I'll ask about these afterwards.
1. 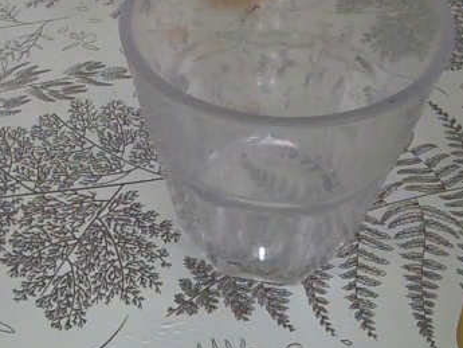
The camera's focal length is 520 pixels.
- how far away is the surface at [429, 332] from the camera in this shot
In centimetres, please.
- 17.4cm
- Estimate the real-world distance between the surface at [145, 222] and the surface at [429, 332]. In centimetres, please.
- 10.3cm
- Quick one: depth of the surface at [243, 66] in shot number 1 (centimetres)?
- 19.1cm
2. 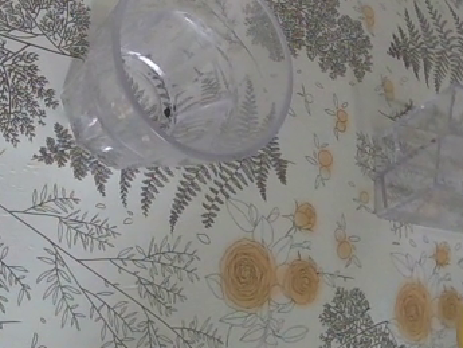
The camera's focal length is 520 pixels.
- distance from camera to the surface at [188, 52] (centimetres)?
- 26.4cm
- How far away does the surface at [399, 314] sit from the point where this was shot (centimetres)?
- 38.0cm
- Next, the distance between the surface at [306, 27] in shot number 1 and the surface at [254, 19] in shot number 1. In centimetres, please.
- 1.8cm
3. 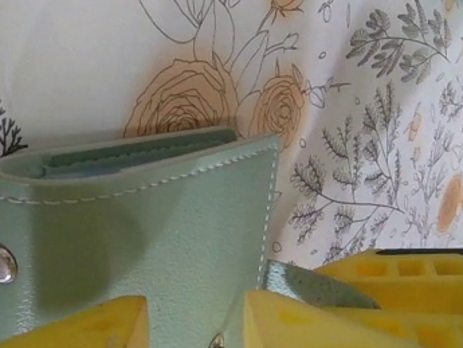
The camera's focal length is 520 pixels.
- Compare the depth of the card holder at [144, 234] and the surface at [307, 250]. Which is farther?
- the surface at [307, 250]
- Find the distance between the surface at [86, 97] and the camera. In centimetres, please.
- 10.5cm
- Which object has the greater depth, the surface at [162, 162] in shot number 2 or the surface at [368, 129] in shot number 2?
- the surface at [368, 129] in shot number 2
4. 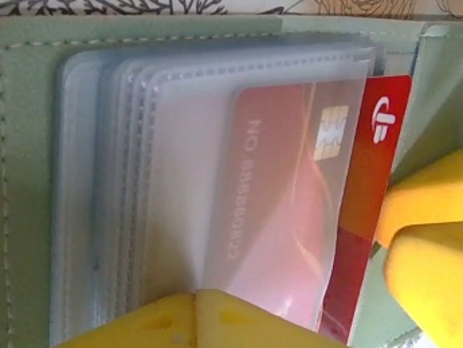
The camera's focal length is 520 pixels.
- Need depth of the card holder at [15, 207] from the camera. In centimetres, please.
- 8.0cm
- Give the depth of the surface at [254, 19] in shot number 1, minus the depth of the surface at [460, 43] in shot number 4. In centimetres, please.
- 3.7cm
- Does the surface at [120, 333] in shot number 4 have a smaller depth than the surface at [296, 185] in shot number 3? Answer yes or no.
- yes
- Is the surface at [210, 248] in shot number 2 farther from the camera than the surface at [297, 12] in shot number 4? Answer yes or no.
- yes
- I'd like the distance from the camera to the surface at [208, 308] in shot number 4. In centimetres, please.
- 8.5cm
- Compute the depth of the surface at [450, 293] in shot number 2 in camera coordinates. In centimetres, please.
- 41.6cm
